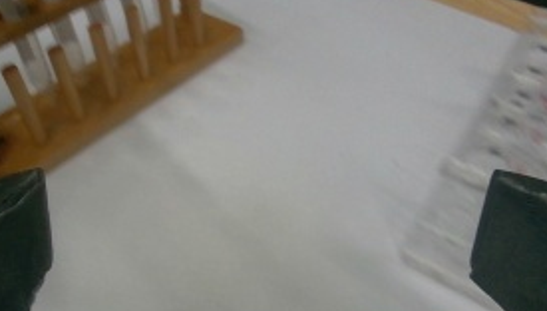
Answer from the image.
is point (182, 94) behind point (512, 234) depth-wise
yes

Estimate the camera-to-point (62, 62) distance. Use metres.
0.25 m

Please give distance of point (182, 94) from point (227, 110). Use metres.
0.04 m

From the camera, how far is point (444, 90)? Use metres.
0.34 m

